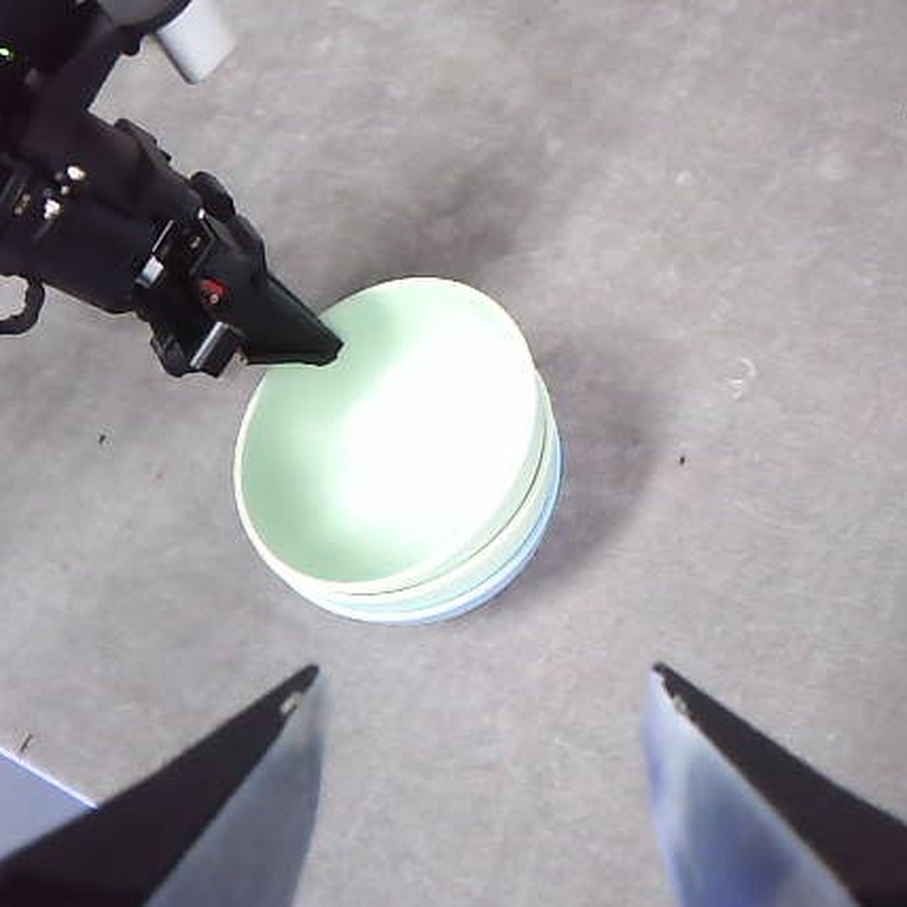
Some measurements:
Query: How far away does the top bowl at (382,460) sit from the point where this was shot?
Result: 43.1 cm.
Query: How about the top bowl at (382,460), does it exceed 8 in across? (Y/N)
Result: N.
